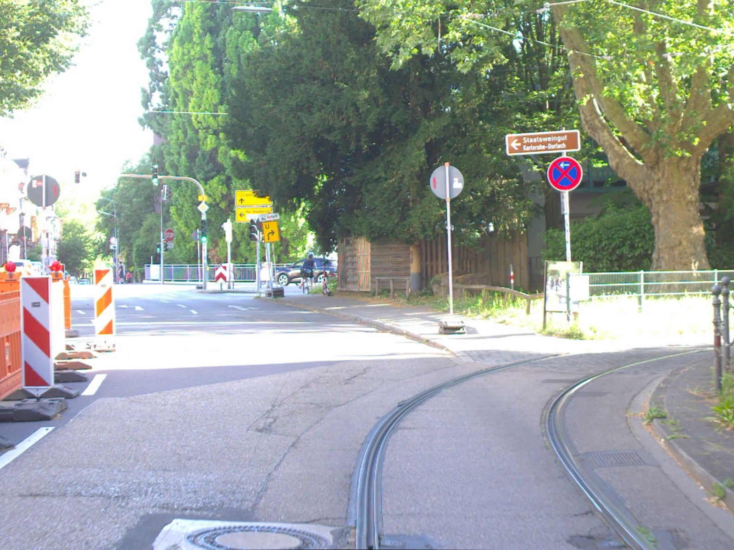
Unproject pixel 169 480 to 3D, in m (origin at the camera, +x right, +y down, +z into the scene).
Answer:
(-1.35, 1.40, 10.77)

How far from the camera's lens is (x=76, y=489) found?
10.2m

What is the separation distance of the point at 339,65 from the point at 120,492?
35566 millimetres

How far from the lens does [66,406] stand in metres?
14.7

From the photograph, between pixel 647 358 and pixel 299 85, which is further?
pixel 299 85

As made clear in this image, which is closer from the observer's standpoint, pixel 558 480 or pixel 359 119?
pixel 558 480

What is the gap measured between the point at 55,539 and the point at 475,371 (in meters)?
12.4

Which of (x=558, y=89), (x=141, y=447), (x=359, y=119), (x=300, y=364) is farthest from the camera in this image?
(x=558, y=89)

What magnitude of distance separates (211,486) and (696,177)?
96.6ft

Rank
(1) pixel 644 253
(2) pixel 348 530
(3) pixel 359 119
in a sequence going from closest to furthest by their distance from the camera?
(2) pixel 348 530 < (1) pixel 644 253 < (3) pixel 359 119

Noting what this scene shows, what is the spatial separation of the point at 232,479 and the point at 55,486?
1.26 m

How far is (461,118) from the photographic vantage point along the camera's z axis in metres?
45.0

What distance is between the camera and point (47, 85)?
55.6m

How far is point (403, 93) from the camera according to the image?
45114mm

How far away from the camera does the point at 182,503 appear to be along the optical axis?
9735mm

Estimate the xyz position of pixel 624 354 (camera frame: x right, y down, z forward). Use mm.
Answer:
(3918, 1195, 23995)

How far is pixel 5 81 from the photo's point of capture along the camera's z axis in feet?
153

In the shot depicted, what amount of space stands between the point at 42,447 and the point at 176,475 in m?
1.79

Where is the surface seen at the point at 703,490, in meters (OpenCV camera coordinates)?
(2.22, 1.42, 10.43)

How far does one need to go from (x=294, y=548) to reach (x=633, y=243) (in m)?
33.3

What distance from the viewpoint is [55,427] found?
1420 cm

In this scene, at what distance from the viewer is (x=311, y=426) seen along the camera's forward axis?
14.3m

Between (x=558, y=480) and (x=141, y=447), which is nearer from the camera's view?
(x=558, y=480)
